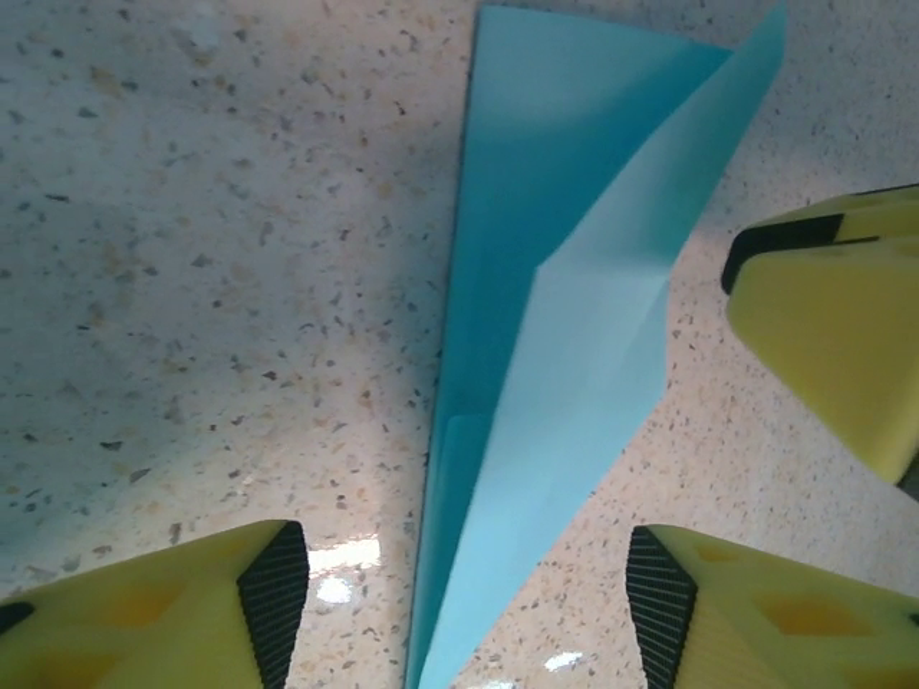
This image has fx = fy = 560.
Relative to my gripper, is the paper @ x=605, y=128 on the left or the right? Right
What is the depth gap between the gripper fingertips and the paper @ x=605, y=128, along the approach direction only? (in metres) 0.110m
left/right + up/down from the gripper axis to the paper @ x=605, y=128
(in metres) Right by 0.040m / up by 0.055m
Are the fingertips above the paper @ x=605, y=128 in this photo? No
